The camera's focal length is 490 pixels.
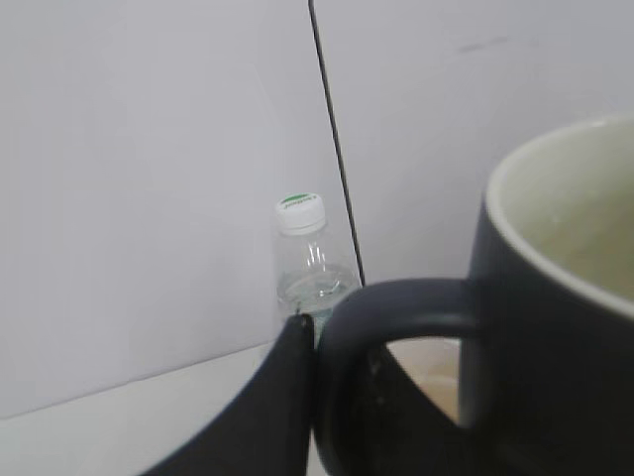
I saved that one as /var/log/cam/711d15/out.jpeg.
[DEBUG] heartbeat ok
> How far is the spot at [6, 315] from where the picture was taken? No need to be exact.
About 41 centimetres from the camera.
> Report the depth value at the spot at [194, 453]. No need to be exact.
It's roughly 7 centimetres from the lens.
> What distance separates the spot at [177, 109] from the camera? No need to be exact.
Somewhere near 37 centimetres.
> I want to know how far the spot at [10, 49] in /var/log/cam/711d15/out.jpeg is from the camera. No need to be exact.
That's 33 centimetres.
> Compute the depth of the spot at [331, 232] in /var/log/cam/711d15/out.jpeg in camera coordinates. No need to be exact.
It's about 44 centimetres away.
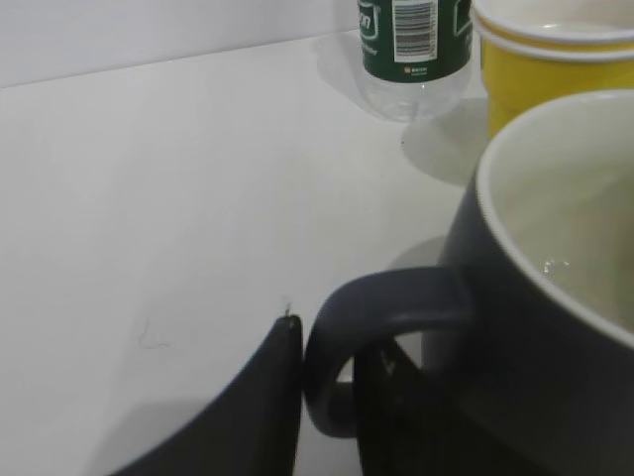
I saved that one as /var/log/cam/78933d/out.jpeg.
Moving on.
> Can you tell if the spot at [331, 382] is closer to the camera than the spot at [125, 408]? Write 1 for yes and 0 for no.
1
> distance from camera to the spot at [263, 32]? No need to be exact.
Roughly 36 centimetres from the viewpoint.
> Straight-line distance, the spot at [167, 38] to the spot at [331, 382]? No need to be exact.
I get 33 centimetres.
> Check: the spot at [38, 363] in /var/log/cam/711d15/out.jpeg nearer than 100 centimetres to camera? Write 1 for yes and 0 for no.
1
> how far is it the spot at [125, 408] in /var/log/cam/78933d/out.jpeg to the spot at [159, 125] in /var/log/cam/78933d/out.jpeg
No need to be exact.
About 19 centimetres apart.
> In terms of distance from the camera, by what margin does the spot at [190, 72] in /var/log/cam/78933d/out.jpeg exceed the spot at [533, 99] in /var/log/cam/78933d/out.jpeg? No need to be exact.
About 18 centimetres further away.
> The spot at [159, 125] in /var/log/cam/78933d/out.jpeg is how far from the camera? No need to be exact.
Depth: 31 centimetres.
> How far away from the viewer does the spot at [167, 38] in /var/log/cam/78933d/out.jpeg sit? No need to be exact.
It's about 36 centimetres away.
